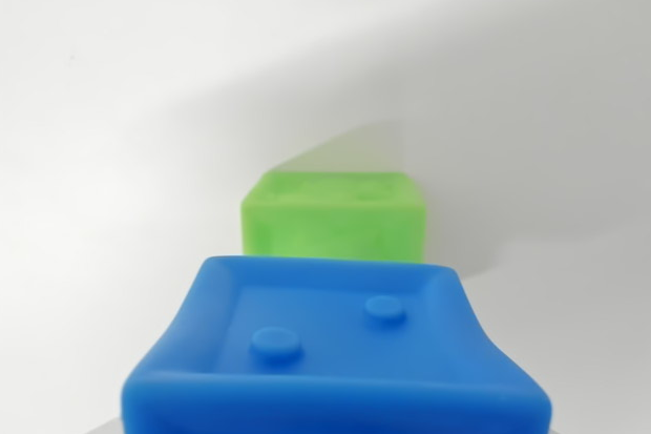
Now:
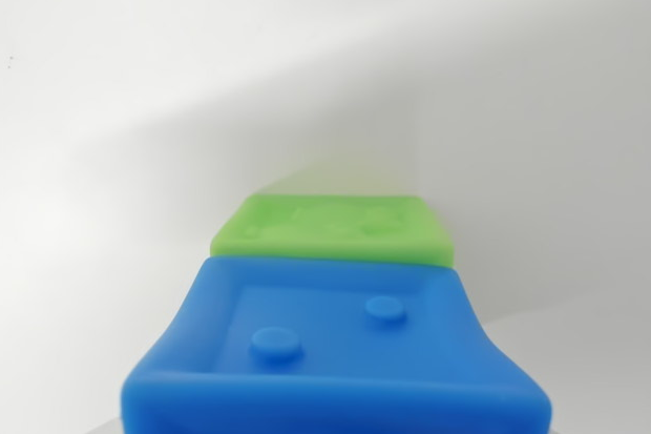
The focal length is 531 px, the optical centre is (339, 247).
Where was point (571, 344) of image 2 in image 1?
[535, 300]
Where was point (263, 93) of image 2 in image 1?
[277, 88]
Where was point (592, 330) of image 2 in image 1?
[552, 288]
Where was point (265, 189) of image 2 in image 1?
[278, 168]
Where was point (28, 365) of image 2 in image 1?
[78, 317]
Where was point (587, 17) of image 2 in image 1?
[543, 26]
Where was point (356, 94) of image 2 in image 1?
[354, 89]
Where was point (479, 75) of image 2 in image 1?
[455, 73]
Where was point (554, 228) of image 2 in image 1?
[519, 201]
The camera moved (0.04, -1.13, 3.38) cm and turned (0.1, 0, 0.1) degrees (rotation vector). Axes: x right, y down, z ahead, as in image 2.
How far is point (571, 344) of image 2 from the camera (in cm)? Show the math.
Same point in image 1: (535, 300)
Lens distortion: small
With the camera's turn undone = (535, 300) rotated by (-0.1, 0, -0.1) degrees = (535, 301)
Disparity in y = 301 - 344 = -43 px
Pixels from centre = 301 - 247 = 54 px
Depth = (focal length · move down - pixels from centre · move ahead) / disparity = (531 · (-1.13) - 54 · 3.38) / (-43) = (-600.03 - 182.52) / (-43) = -782.55 / (-43) = 18.2 cm
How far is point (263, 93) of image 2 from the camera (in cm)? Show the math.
Same point in image 1: (277, 88)
Lens distortion: small
With the camera's turn undone = (277, 88) rotated by (-0.1, 0, -0.1) degrees = (277, 89)
Disparity in x = 277 - 263 = 14 px
Pixels from centre = 277 - 339 = -62 px
Depth = (focal length · move right - pixels from centre · move ahead) / disparity = (531 · 0.04 - (-62) · 3.38) / 14 = (21.24 - (-209.56)) / 14 = 230.8 / 14 = 16.5 cm
